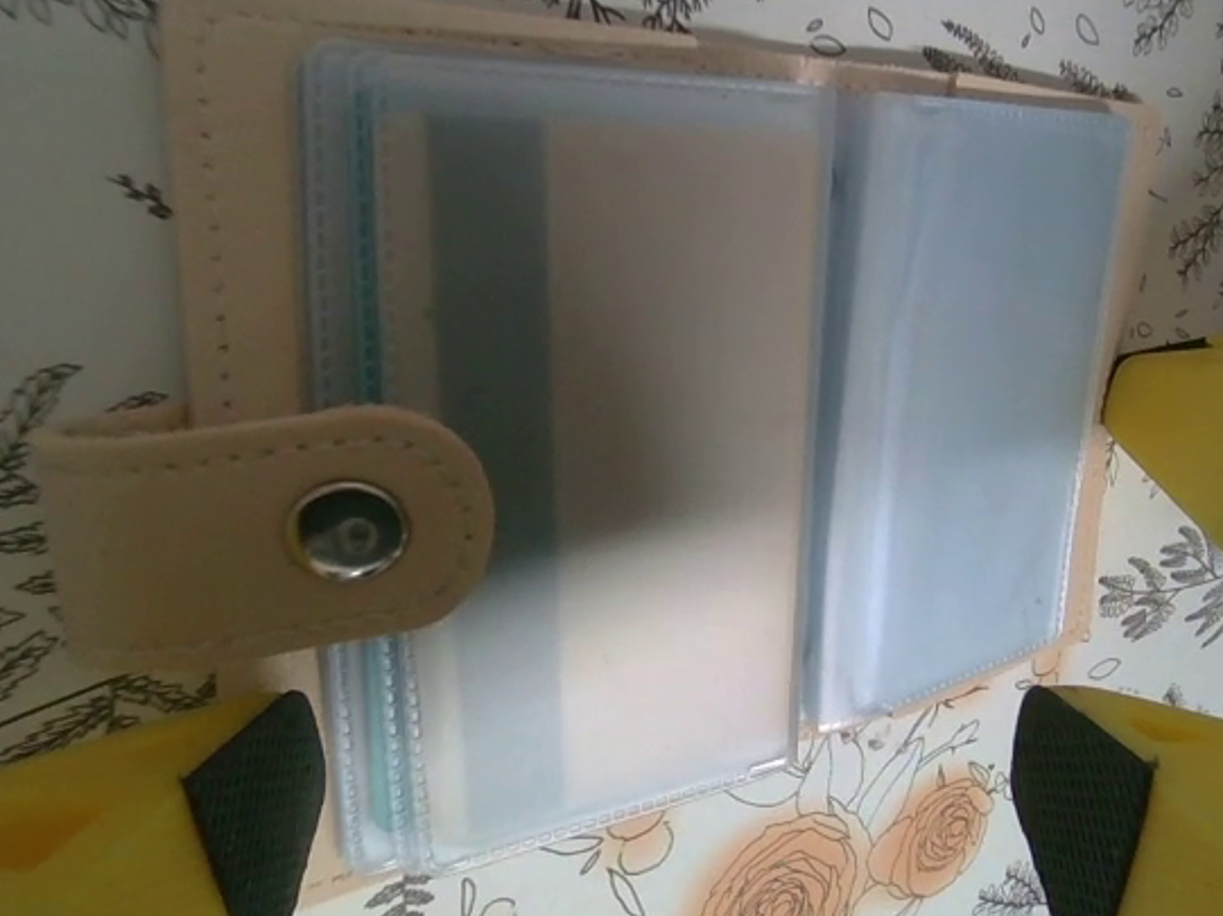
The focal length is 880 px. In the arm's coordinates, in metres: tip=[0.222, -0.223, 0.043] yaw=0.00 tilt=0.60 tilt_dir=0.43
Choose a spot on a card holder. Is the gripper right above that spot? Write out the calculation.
Card holder: pixel (597, 433)
Where the gripper would land: (574, 648)
Offset right in the image ≈ 0.004 m
Offset up in the image ≈ 0.028 m
Image right, in the arm's axes = (cos(yaw), sin(yaw)) = (cos(0.00), sin(0.00)) = (1.000, 0.000)
Image up, in the arm's axes = (-sin(yaw), cos(yaw)) = (0.000, 1.000)
Move = offset right × image right + offset up × image up = 0.004 × (1.000, 0.000) + 0.028 × (0.000, 1.000) = (0.004, 0.028) m
Goal = tip + move = (0.222, -0.223) + (0.004, 0.028) = (0.226, -0.195) m
Length of the move = √(0.004² + 0.028²) = 0.028 m
Lined up (within 0.02 m)? 0.028 ≥ 0.02, so no
